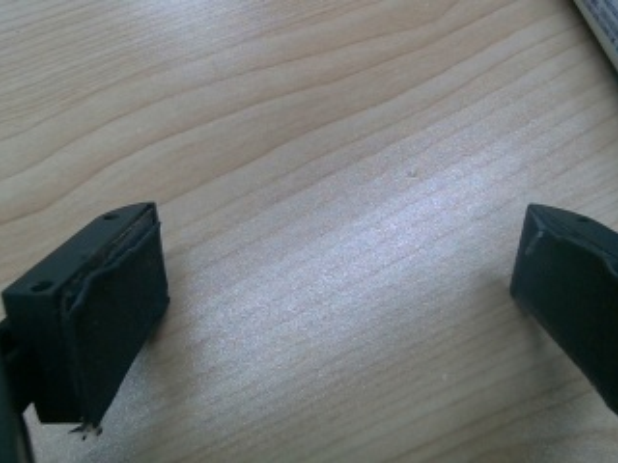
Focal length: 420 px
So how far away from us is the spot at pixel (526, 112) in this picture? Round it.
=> About 5in.
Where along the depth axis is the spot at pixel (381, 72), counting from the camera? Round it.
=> About 5in from the camera.
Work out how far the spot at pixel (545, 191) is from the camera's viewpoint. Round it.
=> Looks like 5in.
